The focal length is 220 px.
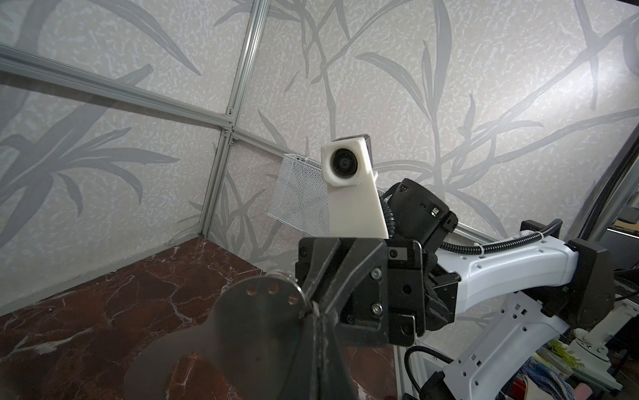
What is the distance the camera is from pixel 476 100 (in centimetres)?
59.2

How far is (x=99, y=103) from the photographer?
0.428m

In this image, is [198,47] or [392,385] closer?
[392,385]

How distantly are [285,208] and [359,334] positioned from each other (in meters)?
0.544

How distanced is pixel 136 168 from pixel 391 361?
2.608ft

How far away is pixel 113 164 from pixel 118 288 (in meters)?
0.254

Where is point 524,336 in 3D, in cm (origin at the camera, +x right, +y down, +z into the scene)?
(30.5, 19.0, 33.2)

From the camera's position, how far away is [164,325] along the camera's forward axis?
45.7 centimetres

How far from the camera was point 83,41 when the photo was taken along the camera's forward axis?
0.374 meters

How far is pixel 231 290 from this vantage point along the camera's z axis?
0.105 m

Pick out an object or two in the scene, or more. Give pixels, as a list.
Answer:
- keyring (249, 329)

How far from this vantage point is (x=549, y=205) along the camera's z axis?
58.2cm

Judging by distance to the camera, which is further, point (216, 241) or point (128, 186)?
point (216, 241)

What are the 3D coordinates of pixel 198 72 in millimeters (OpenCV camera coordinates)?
(-317, -313, 593)

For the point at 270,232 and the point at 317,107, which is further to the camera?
the point at 270,232

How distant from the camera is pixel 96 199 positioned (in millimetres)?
483

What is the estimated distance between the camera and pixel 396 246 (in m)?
0.175

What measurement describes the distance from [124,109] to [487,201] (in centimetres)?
90.3
